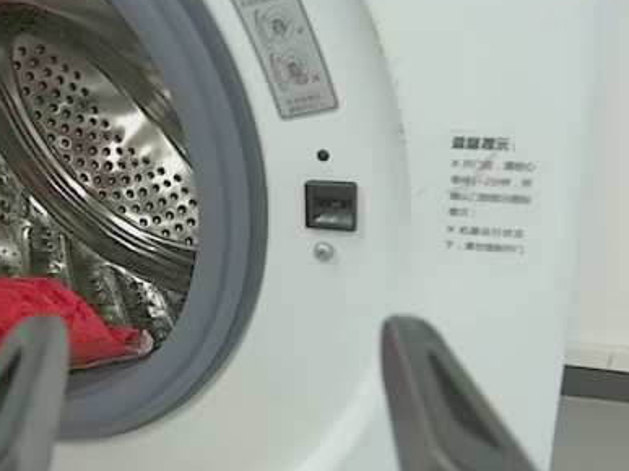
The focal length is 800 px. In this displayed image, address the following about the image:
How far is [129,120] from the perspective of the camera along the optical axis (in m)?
0.815

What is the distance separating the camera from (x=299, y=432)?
1.339 feet

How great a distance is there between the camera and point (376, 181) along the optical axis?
1.114 ft

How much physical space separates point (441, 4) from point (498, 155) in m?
0.058

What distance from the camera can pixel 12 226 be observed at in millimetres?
790

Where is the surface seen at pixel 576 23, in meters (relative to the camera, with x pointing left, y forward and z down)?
(-0.085, 0.282, -0.070)

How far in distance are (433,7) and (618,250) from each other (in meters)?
0.716

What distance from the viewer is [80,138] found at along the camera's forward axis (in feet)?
2.762

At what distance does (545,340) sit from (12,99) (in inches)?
26.81

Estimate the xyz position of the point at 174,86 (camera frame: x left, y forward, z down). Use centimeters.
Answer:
(6.1, 34.5, -6.5)

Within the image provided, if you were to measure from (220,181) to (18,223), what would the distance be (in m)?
0.514

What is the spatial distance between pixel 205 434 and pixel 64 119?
51.4 cm

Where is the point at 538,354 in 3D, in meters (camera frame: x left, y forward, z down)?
(-0.089, 0.335, 0.048)

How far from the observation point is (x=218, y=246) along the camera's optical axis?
371 millimetres

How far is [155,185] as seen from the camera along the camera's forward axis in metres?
0.837

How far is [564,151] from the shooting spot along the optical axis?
0.299 metres

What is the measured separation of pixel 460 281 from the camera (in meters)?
0.329
